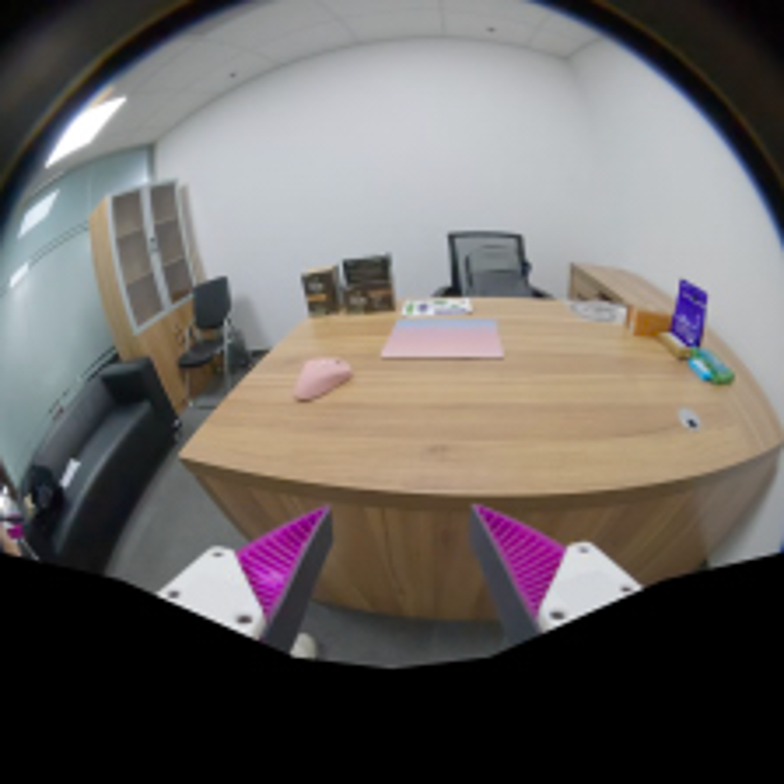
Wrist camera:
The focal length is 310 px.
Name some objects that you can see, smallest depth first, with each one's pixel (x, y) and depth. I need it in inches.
- pink computer mouse: [323, 376], 22.0 in
- pink mouse pad: [411, 337], 28.2 in
- dark brown box: [369, 271], 33.1 in
- dark brown box: [372, 295], 34.3 in
- dark brown box: [320, 285], 34.8 in
- black chair: [484, 264], 55.4 in
- black chair: [211, 306], 78.9 in

